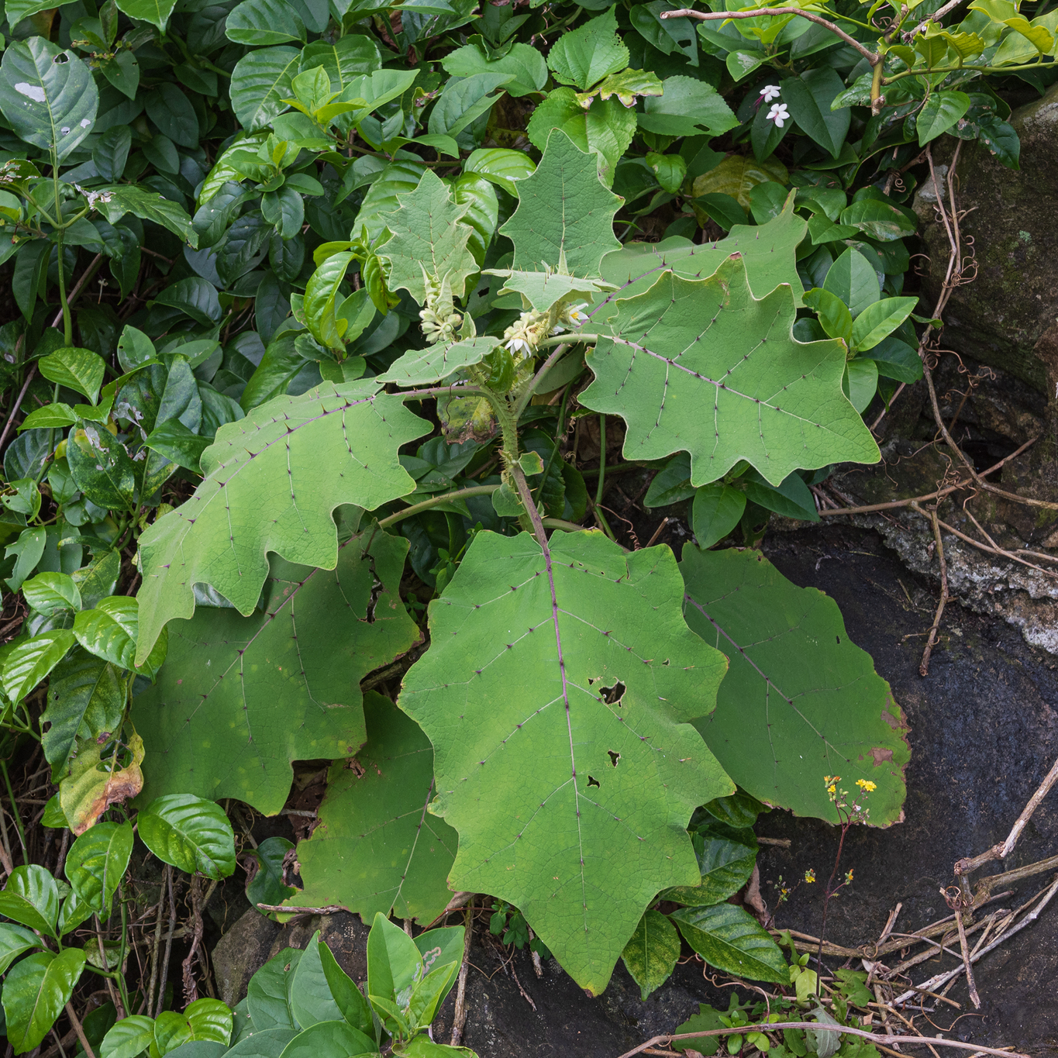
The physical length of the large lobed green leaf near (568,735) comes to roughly 22.0 cm.
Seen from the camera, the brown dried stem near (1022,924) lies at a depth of 57.8 cm.
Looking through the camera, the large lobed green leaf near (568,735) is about 49.6 cm away.
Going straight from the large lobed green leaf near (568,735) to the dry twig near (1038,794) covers 26.9 cm.
